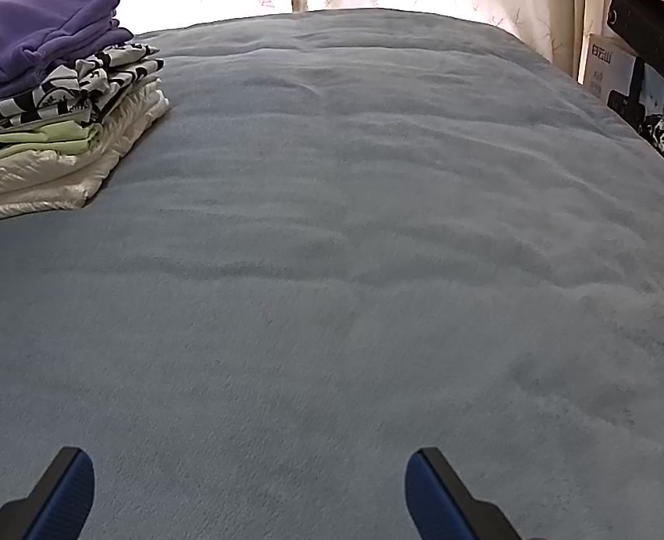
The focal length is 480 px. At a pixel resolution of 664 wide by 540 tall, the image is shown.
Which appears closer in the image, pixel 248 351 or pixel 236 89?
pixel 248 351

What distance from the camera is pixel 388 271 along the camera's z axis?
39.2 centimetres

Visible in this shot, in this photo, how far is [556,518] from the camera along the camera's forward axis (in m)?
0.225

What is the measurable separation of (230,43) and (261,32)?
106mm

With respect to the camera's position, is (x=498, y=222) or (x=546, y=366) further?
(x=498, y=222)

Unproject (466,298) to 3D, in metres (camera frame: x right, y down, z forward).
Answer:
(0.107, 0.020, 0.369)

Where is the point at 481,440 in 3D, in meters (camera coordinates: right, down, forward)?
(0.094, 0.100, 0.268)

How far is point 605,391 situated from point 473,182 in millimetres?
284

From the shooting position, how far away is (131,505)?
0.225 meters

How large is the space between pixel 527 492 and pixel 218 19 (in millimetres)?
1421

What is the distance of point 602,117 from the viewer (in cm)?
69.5

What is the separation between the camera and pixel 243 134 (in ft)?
1.959

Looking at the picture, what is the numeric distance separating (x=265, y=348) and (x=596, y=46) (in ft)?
4.560

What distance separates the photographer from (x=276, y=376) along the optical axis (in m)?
0.303

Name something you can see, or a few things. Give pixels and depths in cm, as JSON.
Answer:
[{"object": "blue-grey bed", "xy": [325, 294], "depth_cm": 36.8}]

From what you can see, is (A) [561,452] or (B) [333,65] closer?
(A) [561,452]

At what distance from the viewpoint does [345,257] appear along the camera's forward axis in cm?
40.4

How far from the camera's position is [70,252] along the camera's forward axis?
1.355ft
